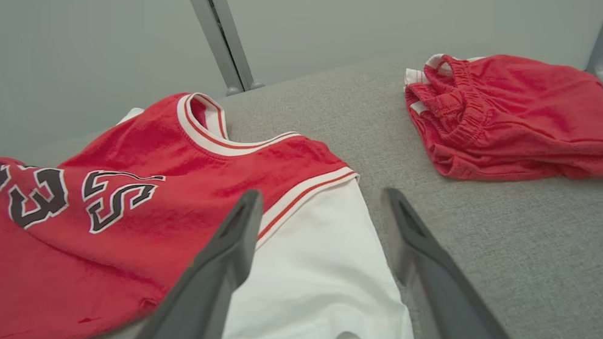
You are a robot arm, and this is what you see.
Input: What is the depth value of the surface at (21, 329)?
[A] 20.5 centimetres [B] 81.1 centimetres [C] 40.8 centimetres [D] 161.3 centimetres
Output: A
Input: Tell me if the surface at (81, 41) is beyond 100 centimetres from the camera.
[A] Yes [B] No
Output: B
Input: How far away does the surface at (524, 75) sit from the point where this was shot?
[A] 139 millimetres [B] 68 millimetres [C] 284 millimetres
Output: C
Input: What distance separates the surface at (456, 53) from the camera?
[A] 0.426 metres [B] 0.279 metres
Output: A
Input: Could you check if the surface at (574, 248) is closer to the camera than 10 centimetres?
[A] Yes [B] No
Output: B
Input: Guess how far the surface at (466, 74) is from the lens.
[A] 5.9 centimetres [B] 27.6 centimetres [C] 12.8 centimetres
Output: B
